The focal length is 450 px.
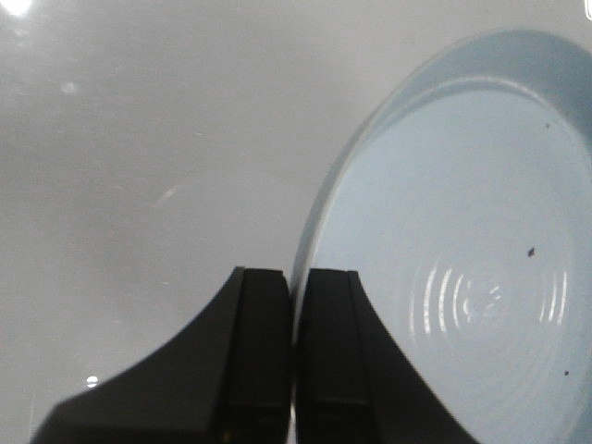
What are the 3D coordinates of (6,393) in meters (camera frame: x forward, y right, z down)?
(0.192, -0.123, 0.081)

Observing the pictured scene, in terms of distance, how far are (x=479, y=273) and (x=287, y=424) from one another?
0.111m

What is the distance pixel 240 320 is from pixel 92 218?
14.7cm

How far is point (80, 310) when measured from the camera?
0.208 m

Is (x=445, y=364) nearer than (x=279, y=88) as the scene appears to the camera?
Yes

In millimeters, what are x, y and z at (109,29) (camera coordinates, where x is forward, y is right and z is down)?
(224, -92, -84)

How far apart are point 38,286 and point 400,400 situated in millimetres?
182

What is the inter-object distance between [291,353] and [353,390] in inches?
0.62

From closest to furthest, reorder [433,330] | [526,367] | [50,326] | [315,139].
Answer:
1. [433,330]
2. [526,367]
3. [50,326]
4. [315,139]

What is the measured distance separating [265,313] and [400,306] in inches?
2.63

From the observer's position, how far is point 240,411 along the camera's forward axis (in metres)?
0.071

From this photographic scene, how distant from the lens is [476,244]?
0.160 meters

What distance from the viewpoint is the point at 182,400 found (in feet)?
0.225

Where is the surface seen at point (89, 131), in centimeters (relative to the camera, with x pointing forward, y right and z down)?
(21.6, -9.8, -3.3)

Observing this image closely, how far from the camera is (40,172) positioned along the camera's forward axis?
0.205m

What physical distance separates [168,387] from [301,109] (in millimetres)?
217

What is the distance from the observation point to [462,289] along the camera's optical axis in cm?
15.9

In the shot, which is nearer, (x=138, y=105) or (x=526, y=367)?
(x=526, y=367)

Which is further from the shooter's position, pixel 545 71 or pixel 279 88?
pixel 279 88

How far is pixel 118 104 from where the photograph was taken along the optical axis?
0.223 meters

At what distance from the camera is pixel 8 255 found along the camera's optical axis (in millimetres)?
197

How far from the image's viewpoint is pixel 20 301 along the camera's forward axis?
7.77 inches

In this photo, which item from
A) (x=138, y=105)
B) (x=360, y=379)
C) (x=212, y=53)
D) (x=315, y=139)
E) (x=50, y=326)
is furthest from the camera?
(x=315, y=139)
